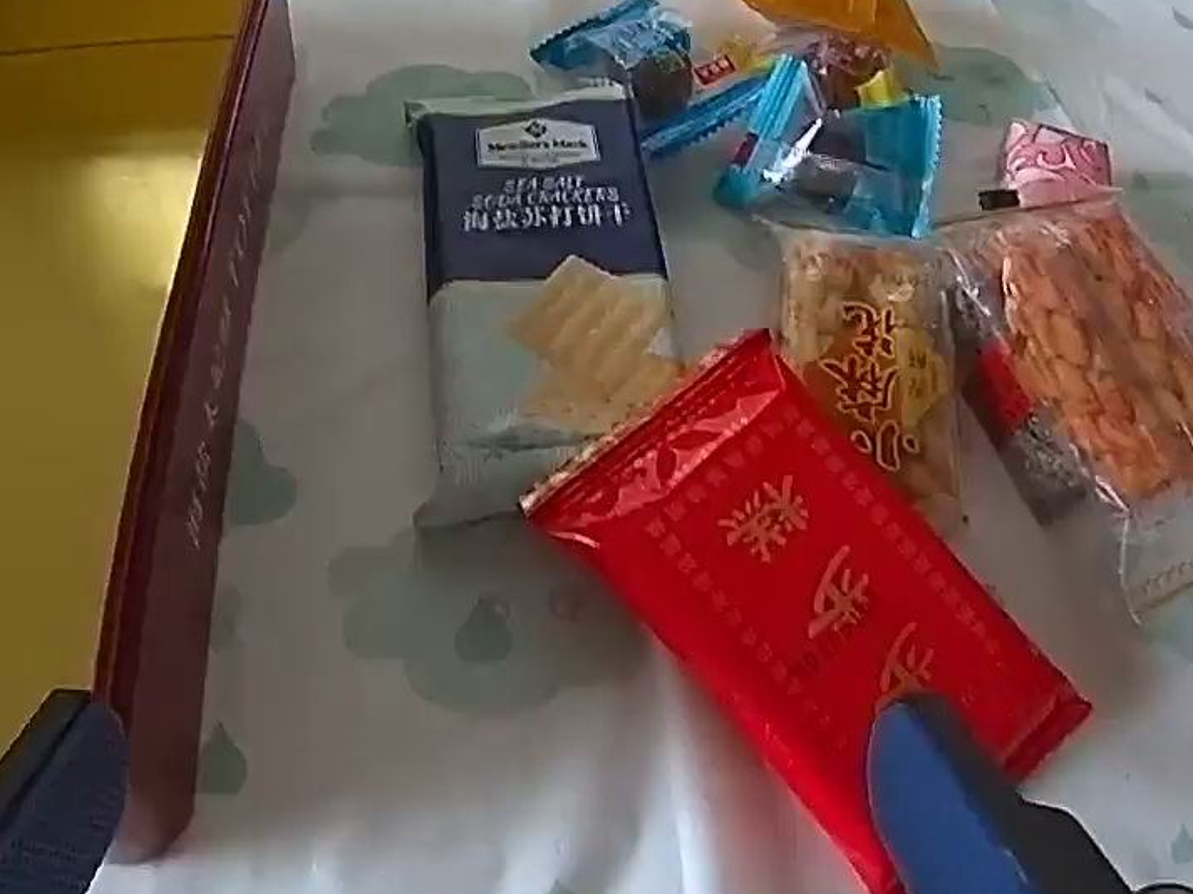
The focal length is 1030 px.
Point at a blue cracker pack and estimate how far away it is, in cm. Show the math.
Position in the image: (538, 216)
Endpoints: (430, 305), (670, 304)
Size in the image = √((670 - 430)² + (305 - 304)²) = 240 px
Real size ≈ 5.2 cm
Distance = focal length × real size / size in the image = 1030 × 5.2 / 240 = 22.3 cm
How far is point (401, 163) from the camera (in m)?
0.27
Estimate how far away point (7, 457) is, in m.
0.22
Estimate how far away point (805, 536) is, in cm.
18.8
